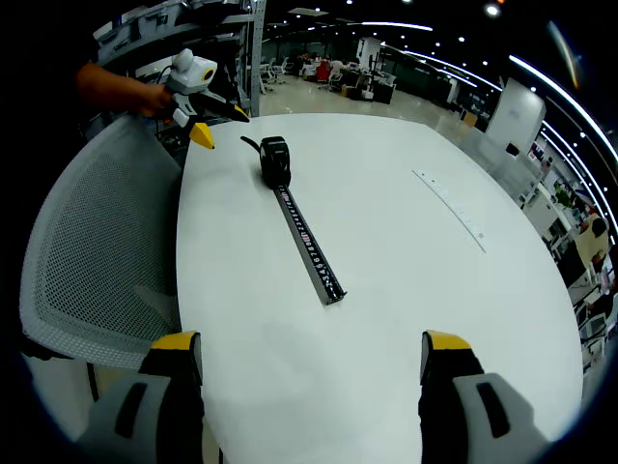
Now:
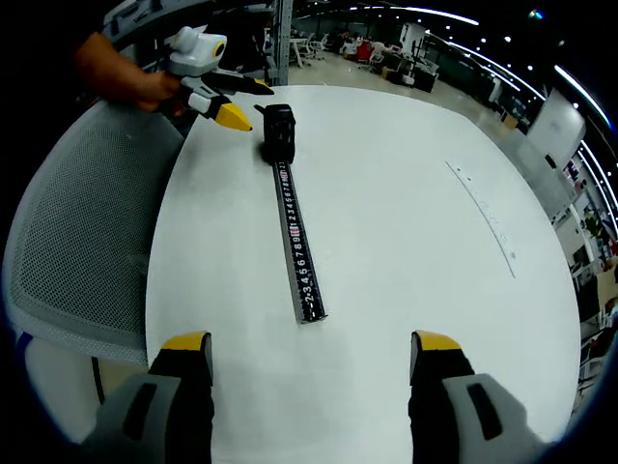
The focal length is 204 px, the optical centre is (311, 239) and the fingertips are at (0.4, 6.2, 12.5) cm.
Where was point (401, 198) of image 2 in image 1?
[380, 206]
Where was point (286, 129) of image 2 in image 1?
[284, 157]
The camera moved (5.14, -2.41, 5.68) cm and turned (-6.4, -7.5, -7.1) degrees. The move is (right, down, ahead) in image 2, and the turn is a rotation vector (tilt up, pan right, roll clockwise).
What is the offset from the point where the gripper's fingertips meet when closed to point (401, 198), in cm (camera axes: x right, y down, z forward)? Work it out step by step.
In image 1: (380, 206)
Lens distortion: too large to triangulate
Depth ~ 29.4 cm
Right of the camera ~ 14.1 cm
Down from the camera ~ -6.3 cm
From the fingertips = (right, down, depth) - fingertips = (14.1, -6.3, 29.4) - (0.4, 6.2, 12.5) = (13.7, -12.5, 16.9) cm
Between the fingers? no
